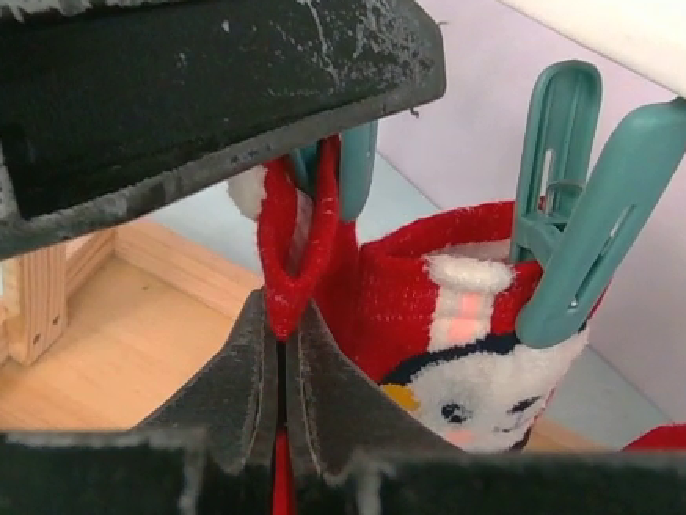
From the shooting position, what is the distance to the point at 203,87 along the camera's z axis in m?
0.090

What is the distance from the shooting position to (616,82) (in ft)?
1.750

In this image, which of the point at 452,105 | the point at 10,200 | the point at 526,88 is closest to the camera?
the point at 10,200

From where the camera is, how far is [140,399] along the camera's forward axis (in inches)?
19.15

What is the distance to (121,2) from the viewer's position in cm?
8.1

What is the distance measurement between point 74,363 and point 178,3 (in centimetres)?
45.8

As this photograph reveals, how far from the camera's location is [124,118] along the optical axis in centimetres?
8.4

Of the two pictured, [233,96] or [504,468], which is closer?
[504,468]

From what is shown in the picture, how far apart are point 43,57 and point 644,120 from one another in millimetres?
92

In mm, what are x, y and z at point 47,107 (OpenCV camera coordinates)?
(-36, -18, 78)

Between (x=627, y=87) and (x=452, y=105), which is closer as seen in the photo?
(x=627, y=87)

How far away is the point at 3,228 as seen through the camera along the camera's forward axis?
7.4cm

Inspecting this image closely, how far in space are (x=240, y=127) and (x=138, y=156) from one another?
0.015m

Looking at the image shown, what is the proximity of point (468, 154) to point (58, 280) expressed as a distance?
400 millimetres

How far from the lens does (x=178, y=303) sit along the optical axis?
1.806ft

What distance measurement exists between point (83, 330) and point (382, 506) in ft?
1.713

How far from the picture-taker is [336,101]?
0.103m

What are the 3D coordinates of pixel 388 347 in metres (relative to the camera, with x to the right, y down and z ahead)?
(0.009, 0.019, 0.147)

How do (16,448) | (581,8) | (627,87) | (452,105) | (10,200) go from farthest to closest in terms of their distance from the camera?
(452,105) > (627,87) > (581,8) > (10,200) > (16,448)

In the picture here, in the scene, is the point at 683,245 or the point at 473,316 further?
the point at 683,245

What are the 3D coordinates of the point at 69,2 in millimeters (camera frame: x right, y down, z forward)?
(-33, -30, 77)

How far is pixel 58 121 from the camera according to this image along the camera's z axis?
0.079m

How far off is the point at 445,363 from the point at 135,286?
44.6cm
